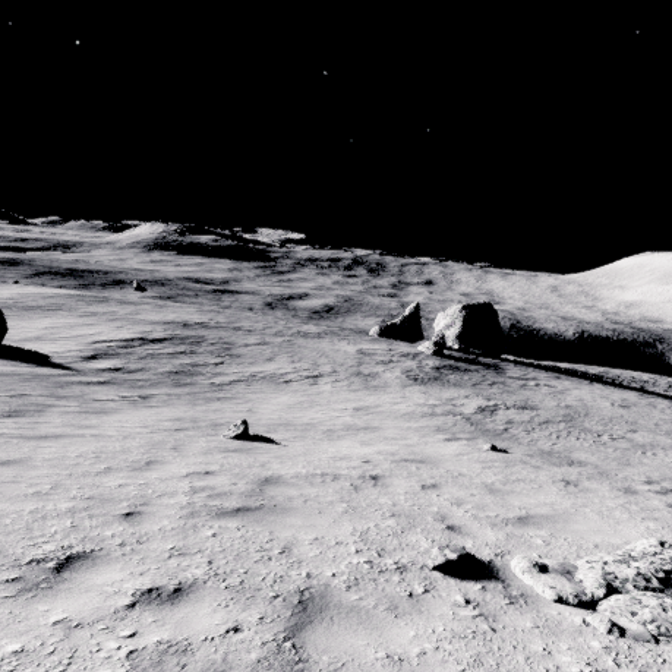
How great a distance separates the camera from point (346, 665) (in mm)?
3322

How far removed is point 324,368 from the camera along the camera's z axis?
29045 mm

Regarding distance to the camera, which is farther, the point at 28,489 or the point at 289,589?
the point at 28,489

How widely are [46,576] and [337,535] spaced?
3.09 meters

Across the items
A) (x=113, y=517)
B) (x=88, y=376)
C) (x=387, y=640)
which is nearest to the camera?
(x=387, y=640)

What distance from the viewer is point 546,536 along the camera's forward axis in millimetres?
6603

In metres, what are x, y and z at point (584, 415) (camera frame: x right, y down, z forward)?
(11.40, 3.54, 22.47)

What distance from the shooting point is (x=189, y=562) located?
4638 millimetres

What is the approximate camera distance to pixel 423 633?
12.7 feet

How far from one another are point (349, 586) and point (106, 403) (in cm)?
1331

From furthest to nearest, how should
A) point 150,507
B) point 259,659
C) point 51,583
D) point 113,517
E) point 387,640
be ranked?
point 150,507
point 113,517
point 51,583
point 387,640
point 259,659

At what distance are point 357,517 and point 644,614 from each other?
338 centimetres

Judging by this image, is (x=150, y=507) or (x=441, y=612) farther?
(x=150, y=507)

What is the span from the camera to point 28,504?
18.7 feet

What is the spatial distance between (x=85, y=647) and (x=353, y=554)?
2.85 meters

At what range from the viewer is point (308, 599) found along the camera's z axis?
13.7 ft

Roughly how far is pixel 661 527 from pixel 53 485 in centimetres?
875

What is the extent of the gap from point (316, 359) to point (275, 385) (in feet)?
28.7

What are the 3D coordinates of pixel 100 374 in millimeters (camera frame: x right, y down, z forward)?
(-10678, 1675, 21133)

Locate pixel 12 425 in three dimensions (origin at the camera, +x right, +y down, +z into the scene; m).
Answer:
(-7.34, 1.99, 10.64)

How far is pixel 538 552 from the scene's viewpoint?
595 cm

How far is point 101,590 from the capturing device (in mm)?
3915

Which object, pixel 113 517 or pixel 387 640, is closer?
pixel 387 640
